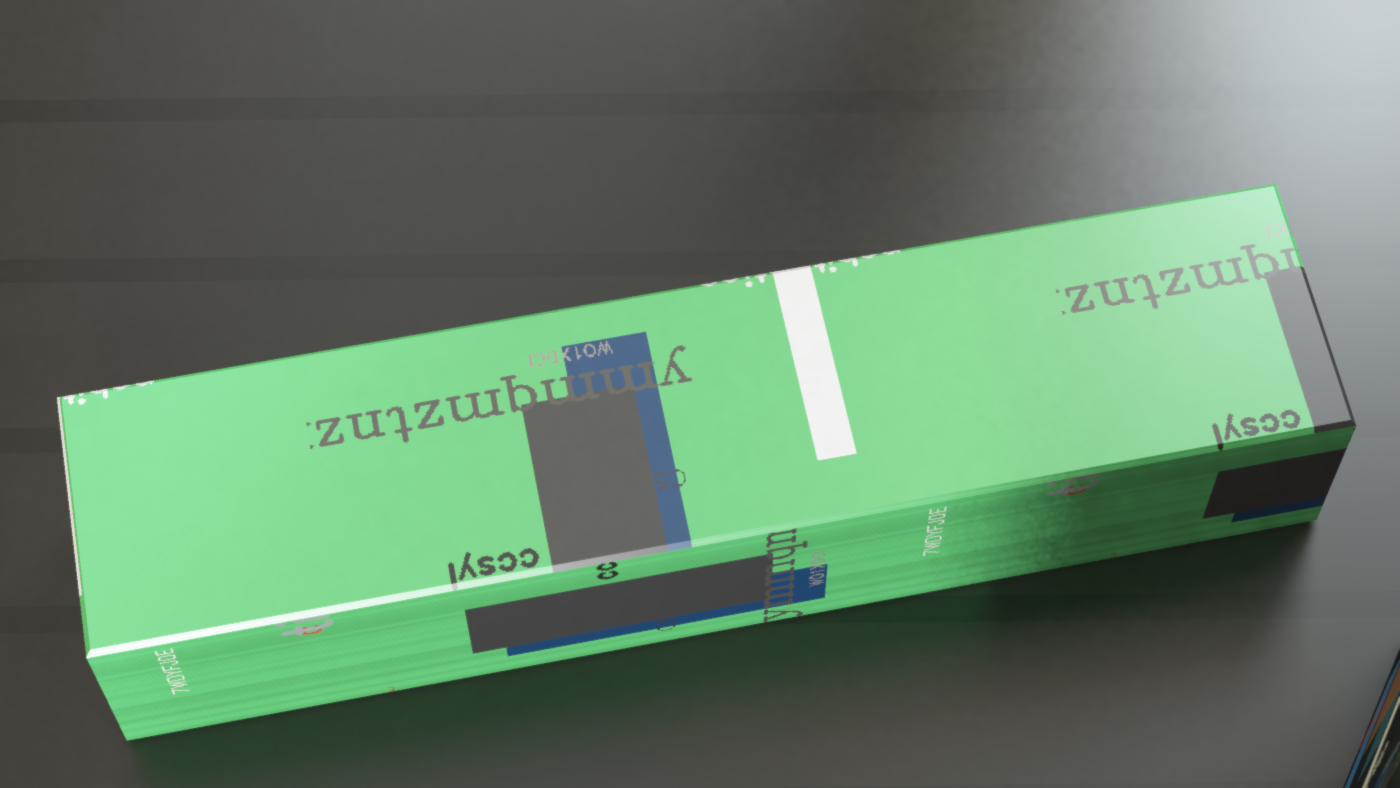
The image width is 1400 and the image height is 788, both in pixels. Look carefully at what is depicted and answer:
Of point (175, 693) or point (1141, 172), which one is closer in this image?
point (175, 693)

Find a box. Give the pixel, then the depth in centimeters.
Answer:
(697, 460), 46.3 centimeters

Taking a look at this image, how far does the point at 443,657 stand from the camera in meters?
0.476

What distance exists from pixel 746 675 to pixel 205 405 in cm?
9.6

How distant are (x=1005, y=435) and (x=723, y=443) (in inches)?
1.71

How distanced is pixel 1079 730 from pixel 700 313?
0.090m

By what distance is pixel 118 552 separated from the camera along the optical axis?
1.497ft

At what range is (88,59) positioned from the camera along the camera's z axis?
540mm

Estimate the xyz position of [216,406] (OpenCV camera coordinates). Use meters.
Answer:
(-0.075, 0.002, 0.467)

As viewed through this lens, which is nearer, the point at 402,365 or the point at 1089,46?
the point at 402,365

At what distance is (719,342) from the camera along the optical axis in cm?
47.2

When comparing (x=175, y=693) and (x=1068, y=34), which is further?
(x=1068, y=34)

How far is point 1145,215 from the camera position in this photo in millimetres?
482

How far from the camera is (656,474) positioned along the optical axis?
1.515ft

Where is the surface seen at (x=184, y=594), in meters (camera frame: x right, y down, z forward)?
(-0.077, 0.030, 0.453)

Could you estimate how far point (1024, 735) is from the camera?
18.93 inches

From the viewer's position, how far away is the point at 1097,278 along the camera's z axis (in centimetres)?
47.7

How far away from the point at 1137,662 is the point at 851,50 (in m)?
0.125
